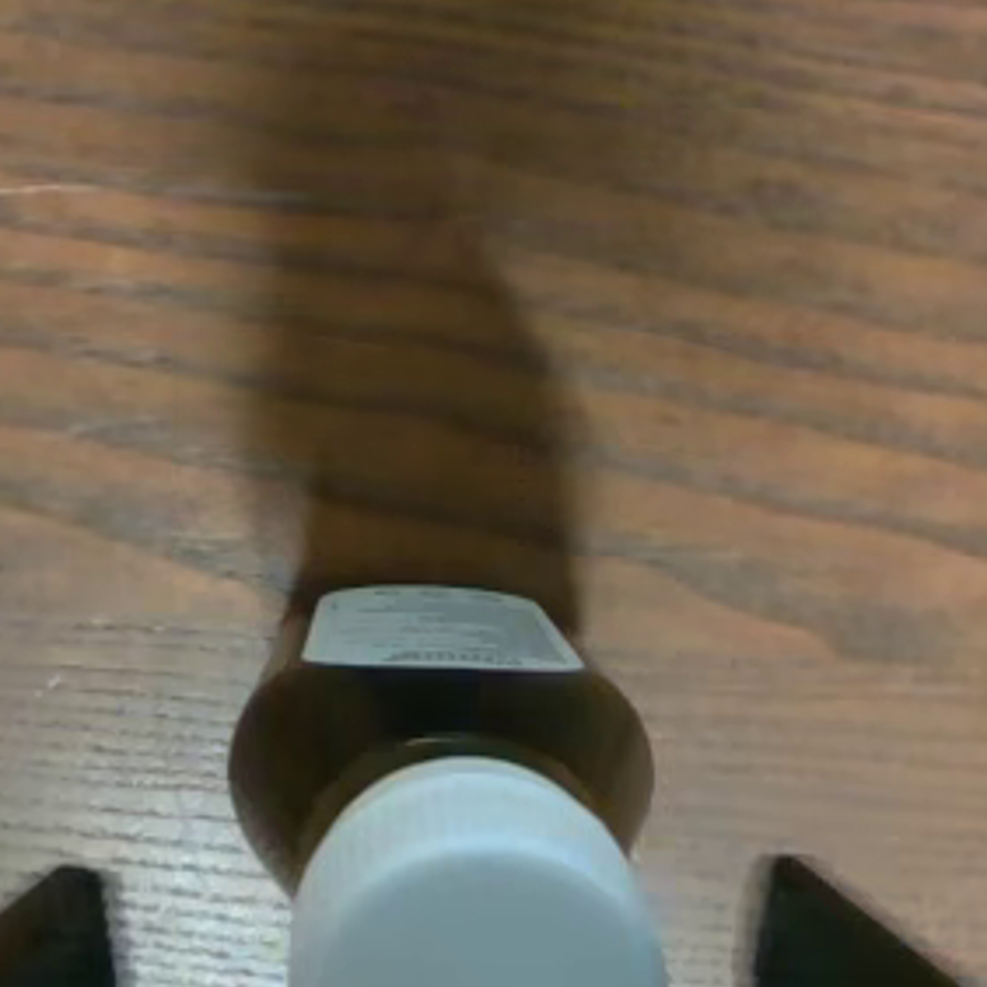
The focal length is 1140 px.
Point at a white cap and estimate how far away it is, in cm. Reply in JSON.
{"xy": [477, 971], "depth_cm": 8.2}
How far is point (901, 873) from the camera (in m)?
0.201
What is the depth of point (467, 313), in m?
0.190
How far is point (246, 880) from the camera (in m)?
0.199
